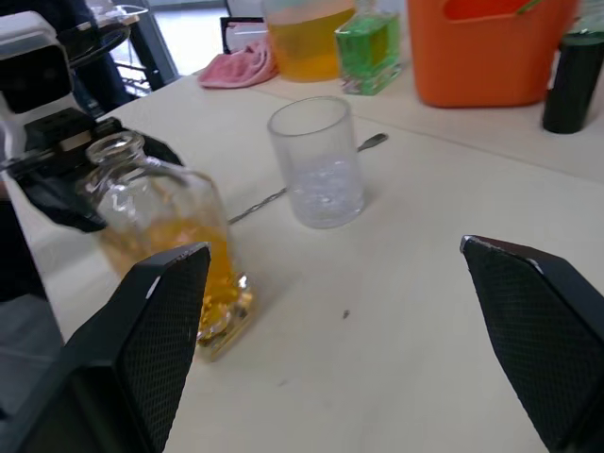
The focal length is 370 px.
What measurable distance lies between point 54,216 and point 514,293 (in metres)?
0.223

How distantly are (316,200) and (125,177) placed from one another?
15.8 centimetres

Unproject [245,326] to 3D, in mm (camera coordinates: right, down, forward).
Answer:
(-41, 76, 266)

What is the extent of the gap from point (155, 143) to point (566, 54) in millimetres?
349

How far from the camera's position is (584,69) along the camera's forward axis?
320 millimetres

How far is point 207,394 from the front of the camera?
0.759 ft

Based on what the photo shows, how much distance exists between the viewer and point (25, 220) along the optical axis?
44.4 cm

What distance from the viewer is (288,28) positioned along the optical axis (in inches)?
22.23

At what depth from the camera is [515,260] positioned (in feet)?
0.256

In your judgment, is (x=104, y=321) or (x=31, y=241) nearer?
(x=104, y=321)

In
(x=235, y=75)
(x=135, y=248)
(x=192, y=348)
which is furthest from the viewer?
(x=235, y=75)

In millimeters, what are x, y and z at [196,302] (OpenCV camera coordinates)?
(-26, 20, 91)

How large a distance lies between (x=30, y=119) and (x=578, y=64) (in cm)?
42.8

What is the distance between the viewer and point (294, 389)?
223 millimetres

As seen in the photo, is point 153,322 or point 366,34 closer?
point 153,322

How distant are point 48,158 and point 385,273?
0.239 meters

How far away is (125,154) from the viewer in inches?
8.06

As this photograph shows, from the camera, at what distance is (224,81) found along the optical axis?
67.4 cm

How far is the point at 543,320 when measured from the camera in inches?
2.73

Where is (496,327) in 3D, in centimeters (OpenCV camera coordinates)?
(4.6, 2.5, 8.7)

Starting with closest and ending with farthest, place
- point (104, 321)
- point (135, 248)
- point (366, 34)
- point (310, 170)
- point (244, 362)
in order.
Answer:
point (104, 321) → point (135, 248) → point (244, 362) → point (310, 170) → point (366, 34)

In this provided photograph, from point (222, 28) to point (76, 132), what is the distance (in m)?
1.133
